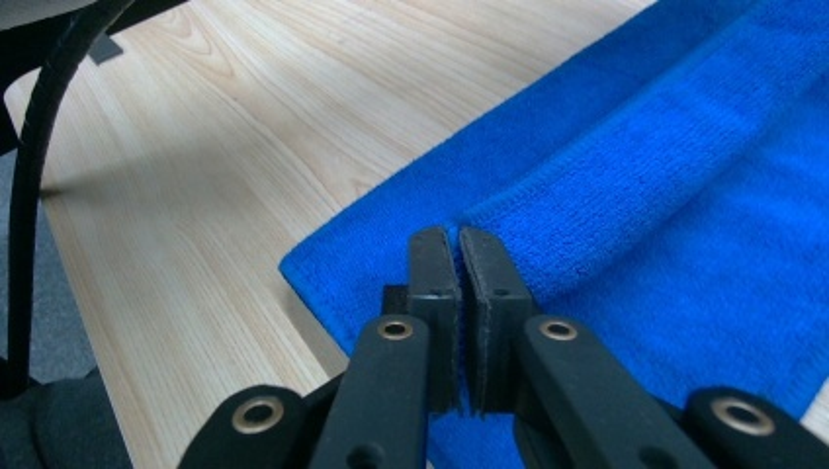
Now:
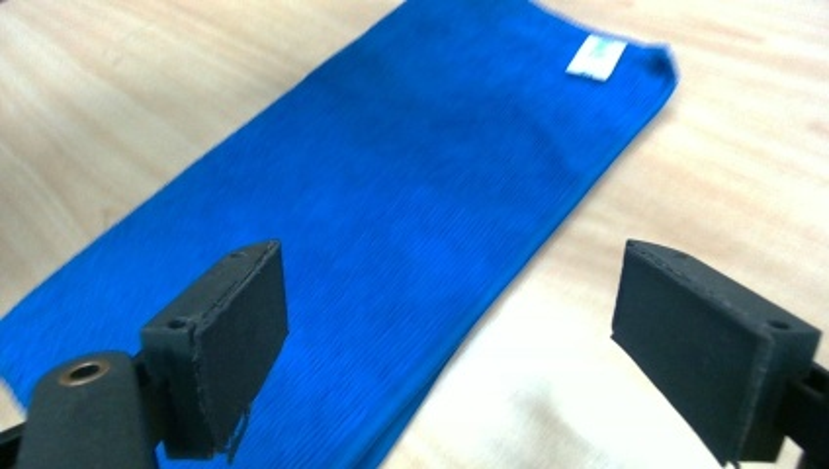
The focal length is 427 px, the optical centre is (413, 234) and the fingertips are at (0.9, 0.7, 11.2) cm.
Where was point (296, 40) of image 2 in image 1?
[530, 35]
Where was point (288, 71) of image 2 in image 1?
[526, 63]
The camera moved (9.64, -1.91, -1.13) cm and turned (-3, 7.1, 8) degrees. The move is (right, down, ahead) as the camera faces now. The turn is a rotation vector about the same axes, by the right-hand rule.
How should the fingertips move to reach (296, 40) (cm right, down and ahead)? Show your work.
Same point in image 1: (530, 35)
Lens distortion: small
Without the rotation = (530, 35) rotated by (3, -7.1, -8) degrees = (447, 1)
Shift in x = 447 - 296 = 151 px
Pixels from centre = 447 - 413 = 34 px
Depth = (focal length · move right - pixels from centre · move ahead) / shift = (427 · 9.64 - 34 · (-1.13)) / 151 = (4116.28 - (-38.42)) / 151 = 4154.7 / 151 = 27.5 cm
Right of the camera = (x - centre x) · depth / focal length = (296 - 413) · 27.5 / 427 = -7.5 cm
Down from the camera = (y - centre y) · depth / focal length = (40 - 234) · 27.5 / 427 = -12.5 cm
Offset = (right, down, depth) - fingertips = (-7.5, -12.5, 27.5) - (0.9, 0.7, 11.2) = (-8.4, -13.2, 16.3) cm
Between the fingers? no
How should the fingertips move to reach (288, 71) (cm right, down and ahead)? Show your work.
Same point in image 1: (526, 63)
Lens distortion: small
Without the rotation = (526, 63) rotated by (3, -7.1, -8) degrees = (447, 30)
Shift in x = 447 - 288 = 159 px
Pixels from centre = 447 - 413 = 34 px
Depth = (focal length · move right - pixels from centre · move ahead) / shift = (427 · 9.64 - 34 · (-1.13)) / 159 = (4116.28 - (-38.42)) / 159 = 4154.7 / 159 = 26.1 cm
Right of the camera = (x - centre x) · depth / focal length = (288 - 413) · 26.1 / 427 = -7.6 cm
Down from the camera = (y - centre y) · depth / focal length = (71 - 234) · 26.1 / 427 = -10.0 cm
Offset = (right, down, depth) - fingertips = (-7.6, -10.0, 26.1) - (0.9, 0.7, 11.2) = (-8.5, -10.7, 14.9) cm
Between the fingers? no
